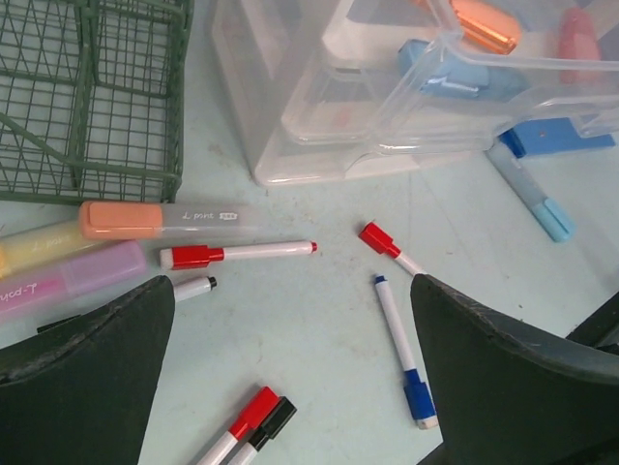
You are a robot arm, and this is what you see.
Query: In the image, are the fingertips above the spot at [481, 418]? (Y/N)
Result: Y.
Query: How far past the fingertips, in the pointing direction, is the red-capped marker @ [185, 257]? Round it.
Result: I'd say 0.08 meters.
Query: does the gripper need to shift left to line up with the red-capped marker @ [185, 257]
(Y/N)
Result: Y.
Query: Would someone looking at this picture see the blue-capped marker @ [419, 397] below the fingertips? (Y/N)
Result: Y.
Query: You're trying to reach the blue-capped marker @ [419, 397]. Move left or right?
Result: Right for the blue-capped marker @ [419, 397].
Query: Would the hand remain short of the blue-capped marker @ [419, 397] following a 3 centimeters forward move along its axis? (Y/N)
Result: N.
